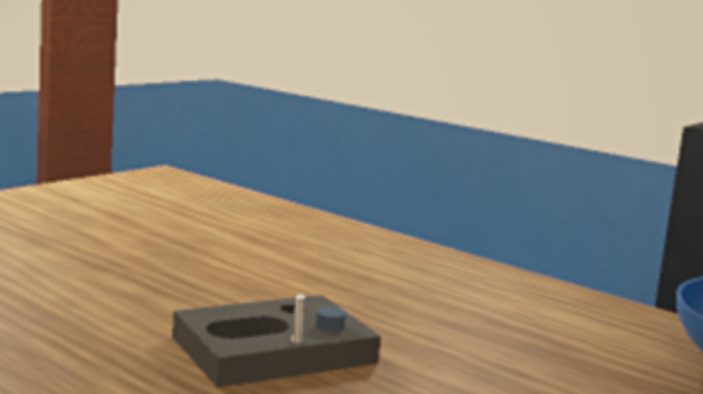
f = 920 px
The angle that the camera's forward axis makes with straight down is 76 deg.
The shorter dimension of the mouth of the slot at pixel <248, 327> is 2.9 cm.
